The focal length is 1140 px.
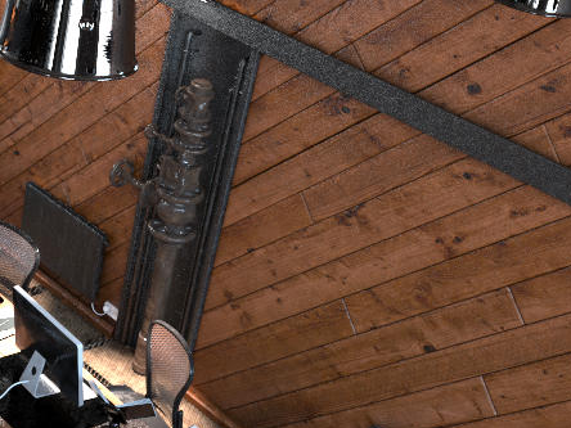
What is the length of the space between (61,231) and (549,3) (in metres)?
5.18

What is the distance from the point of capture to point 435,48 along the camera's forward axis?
258 inches

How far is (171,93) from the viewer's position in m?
8.08

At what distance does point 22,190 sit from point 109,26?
253 inches

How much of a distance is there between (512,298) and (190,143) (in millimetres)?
2472

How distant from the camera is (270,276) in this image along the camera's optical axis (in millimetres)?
7734

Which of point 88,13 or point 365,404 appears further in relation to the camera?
point 365,404

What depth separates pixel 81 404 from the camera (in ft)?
22.1

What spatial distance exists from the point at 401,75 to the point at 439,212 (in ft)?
2.70

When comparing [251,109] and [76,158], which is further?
[76,158]

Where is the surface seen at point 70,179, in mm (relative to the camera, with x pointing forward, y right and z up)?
(8997, -1716, 280)

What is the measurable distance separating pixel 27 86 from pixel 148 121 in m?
1.46

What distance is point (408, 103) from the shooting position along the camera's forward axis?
263 inches

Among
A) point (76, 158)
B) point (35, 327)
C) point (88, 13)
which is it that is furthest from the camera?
point (76, 158)

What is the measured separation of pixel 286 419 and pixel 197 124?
2125mm

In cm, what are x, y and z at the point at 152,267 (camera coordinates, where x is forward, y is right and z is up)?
(872, -102, -41)

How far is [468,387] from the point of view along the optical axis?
22.4 feet

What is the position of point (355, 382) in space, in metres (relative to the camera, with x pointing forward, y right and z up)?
(7.41, 0.45, -1.09)

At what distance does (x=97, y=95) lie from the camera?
8578 millimetres

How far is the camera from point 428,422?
708 centimetres

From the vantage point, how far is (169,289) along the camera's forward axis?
834 centimetres

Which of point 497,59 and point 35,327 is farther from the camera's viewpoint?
point 35,327

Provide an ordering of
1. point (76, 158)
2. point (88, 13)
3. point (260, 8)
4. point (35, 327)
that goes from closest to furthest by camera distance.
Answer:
point (88, 13) → point (35, 327) → point (260, 8) → point (76, 158)
